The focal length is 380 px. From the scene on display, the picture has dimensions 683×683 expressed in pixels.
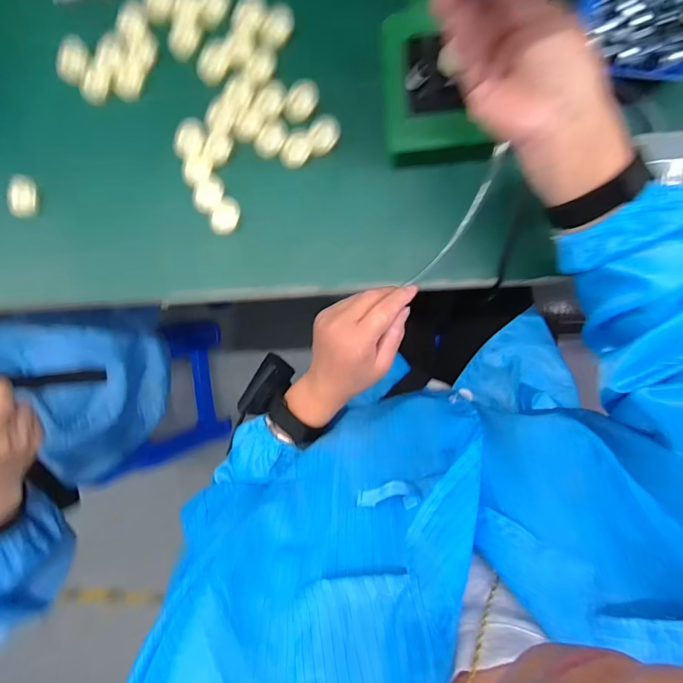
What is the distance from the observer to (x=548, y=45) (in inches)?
9.63

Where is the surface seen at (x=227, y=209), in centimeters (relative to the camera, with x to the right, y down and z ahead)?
(-12.6, -14.5, 42.2)

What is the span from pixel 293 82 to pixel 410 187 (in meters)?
0.17

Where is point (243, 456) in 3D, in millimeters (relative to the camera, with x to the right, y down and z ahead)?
(-100, 118, 393)

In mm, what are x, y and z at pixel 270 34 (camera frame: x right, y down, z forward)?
(-74, -324, 404)

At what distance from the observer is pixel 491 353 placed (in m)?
0.57

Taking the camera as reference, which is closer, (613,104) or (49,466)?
(613,104)

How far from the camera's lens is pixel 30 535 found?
0.46 metres

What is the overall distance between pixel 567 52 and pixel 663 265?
153 millimetres

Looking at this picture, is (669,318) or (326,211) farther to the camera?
(326,211)

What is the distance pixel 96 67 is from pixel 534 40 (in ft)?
1.46

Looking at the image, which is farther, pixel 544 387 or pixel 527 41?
pixel 544 387

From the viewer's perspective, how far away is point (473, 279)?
406mm

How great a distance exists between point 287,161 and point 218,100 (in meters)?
0.10

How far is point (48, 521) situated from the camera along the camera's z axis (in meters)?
0.49

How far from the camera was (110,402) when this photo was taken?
2.269ft

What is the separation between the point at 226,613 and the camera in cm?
21.5

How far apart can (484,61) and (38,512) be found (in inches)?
26.48

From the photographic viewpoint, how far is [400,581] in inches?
7.81

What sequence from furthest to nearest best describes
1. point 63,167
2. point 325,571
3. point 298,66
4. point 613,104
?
1. point 63,167
2. point 298,66
3. point 613,104
4. point 325,571

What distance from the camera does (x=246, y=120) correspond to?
1.363 ft

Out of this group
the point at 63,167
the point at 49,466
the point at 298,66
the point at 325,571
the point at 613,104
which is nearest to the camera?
the point at 325,571

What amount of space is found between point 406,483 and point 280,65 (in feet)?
1.41
